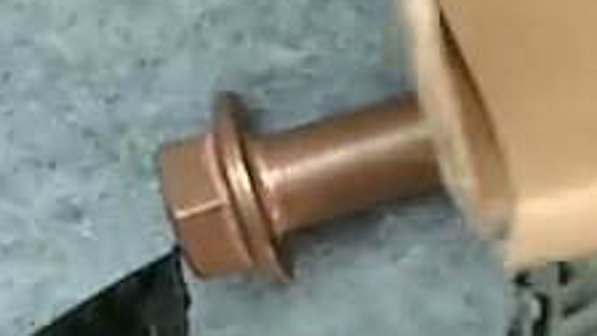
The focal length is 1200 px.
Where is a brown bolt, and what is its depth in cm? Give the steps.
Location: (243, 190)
Endpoints: (160, 185), (416, 192)
Apparent size = sqrt((416 - 160)^2 + (192 - 185)^2) = 256 px
Physical size ≈ 2.7 cm
Depth = focal length * physical size / apparent size = 1200 * 2.7 / 256 = 12.7 cm
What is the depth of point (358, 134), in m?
0.12
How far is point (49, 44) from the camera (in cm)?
12.8
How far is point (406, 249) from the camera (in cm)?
13.4
